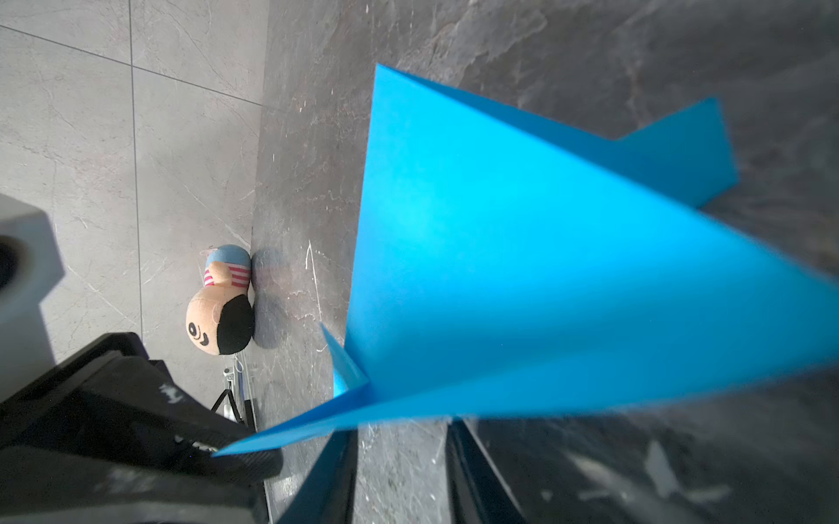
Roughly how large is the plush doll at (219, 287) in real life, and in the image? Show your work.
Actual span ≈ 16.3 cm
Opposite edges: (219, 247), (219, 353)
Span in the image = 353 - 247 = 106 px
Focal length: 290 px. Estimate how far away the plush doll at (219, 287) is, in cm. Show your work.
Depth = focal length * actual span / span in the image = 290 * 16.3 / 106 = 44.6 cm
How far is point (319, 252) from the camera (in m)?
0.23
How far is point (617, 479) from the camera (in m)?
0.07
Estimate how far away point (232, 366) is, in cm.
63.9
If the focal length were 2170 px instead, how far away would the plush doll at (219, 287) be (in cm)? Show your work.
Depth = focal length * actual span / span in the image = 2170 * 16.3 / 106 = 333.7 cm
